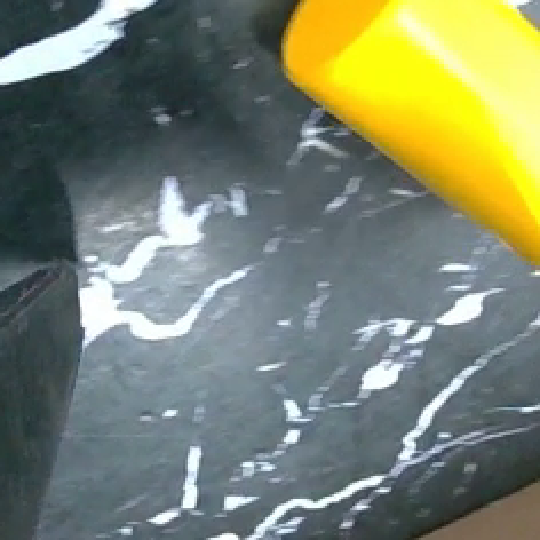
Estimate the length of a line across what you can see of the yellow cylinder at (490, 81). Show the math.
Physical size ≈ 2.9 cm
Endpoints: (415, 176), (534, 28)
Size in pixels = √((534 − 415)² + (176 − 28)²) = 190 px
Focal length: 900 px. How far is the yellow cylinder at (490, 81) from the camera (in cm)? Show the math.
Distance = focal length × physical size / size in pixels = 900 × 2.9 / 190 = 13.7 cm
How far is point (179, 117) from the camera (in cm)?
15.1
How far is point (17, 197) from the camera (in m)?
0.150
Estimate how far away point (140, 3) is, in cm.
14.1
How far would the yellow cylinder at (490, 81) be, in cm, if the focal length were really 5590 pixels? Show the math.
Distance = focal length × physical size / size in pixels = 5590 × 2.9 / 190 = 85.3 cm
